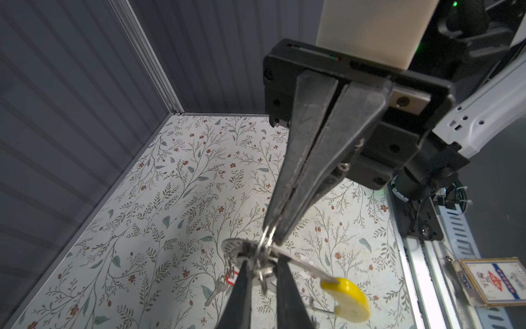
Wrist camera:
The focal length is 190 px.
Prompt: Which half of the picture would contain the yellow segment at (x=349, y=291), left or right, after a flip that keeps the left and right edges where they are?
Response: Right.

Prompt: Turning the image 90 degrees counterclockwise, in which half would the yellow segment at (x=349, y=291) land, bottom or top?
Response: Top.

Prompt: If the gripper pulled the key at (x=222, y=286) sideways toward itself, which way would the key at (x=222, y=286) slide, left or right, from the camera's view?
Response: Right.

